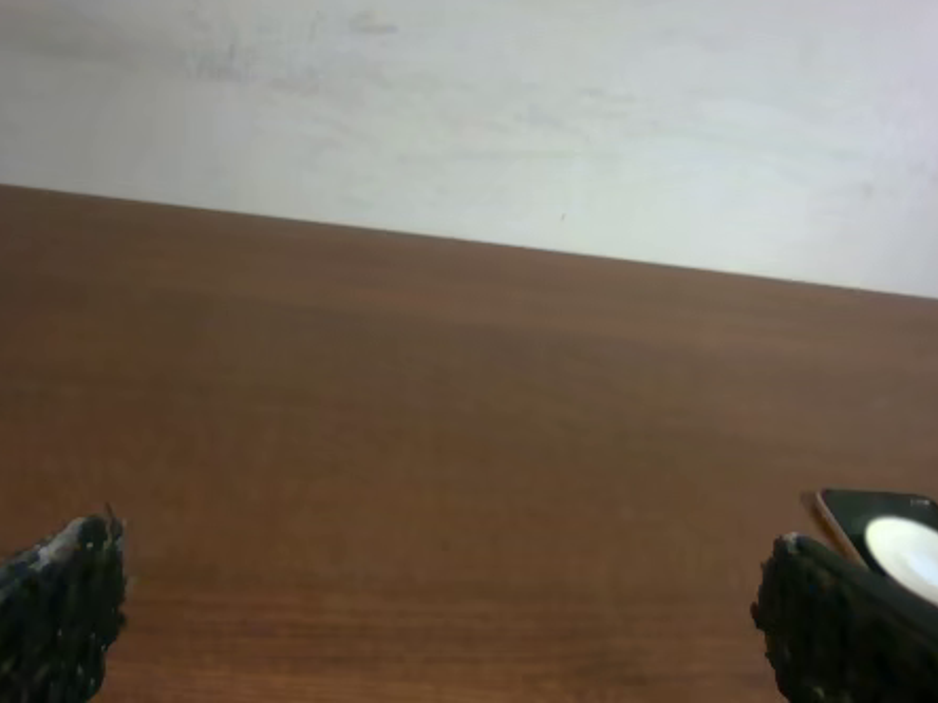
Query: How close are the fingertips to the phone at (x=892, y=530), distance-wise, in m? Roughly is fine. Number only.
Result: 0.36
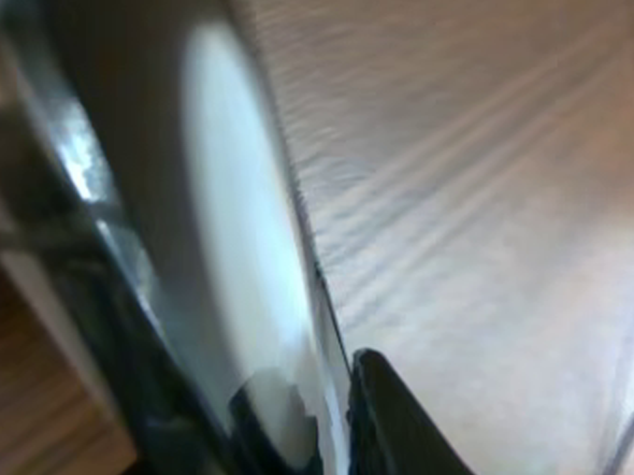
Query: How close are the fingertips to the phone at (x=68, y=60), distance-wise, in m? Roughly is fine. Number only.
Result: 0.06
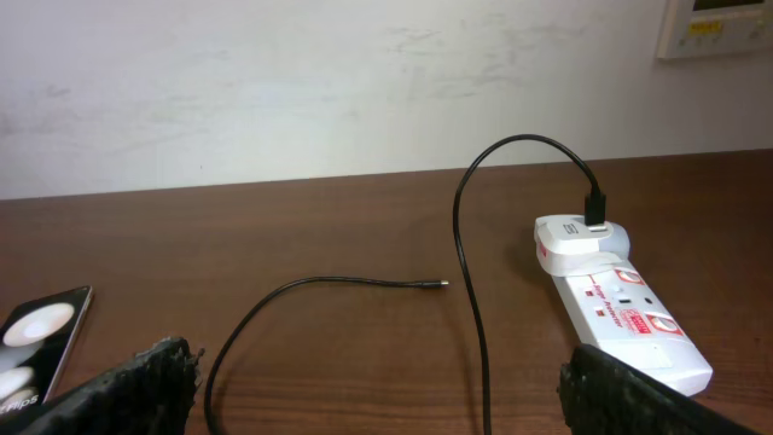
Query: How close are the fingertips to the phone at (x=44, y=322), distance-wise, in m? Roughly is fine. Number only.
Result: 0.44
